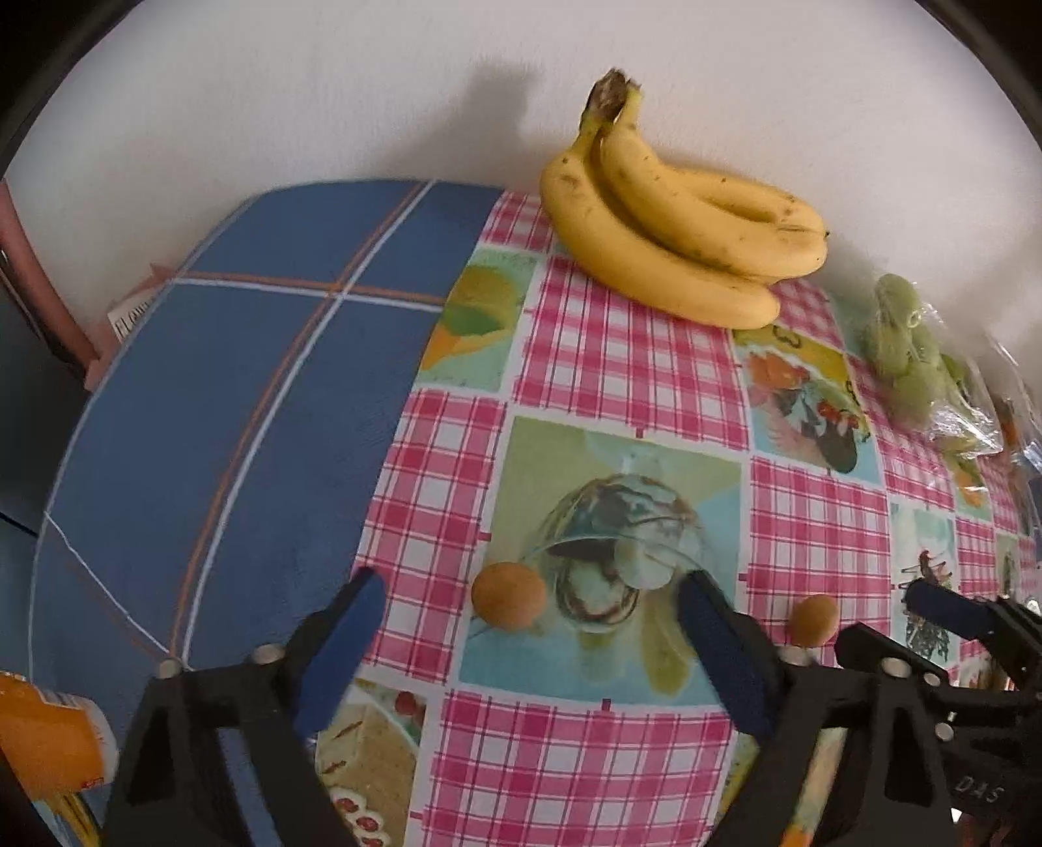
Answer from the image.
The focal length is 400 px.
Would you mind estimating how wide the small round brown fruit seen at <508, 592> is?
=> Best guess: 2.6 centimetres.
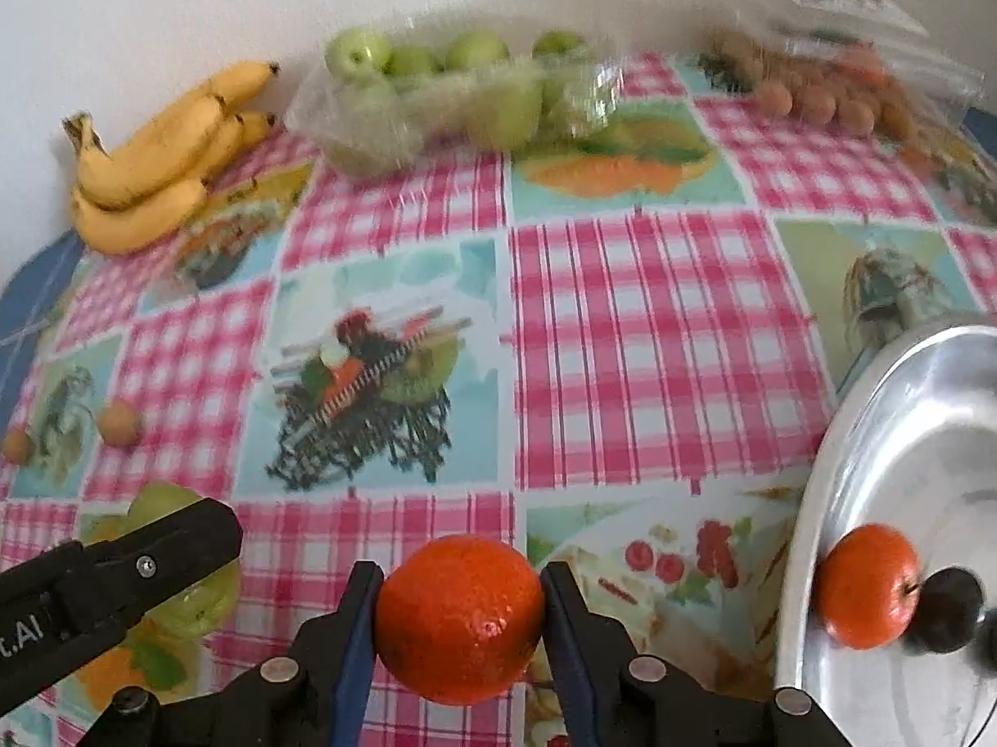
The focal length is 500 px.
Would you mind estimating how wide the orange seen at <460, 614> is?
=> Best guess: 3.6 centimetres.
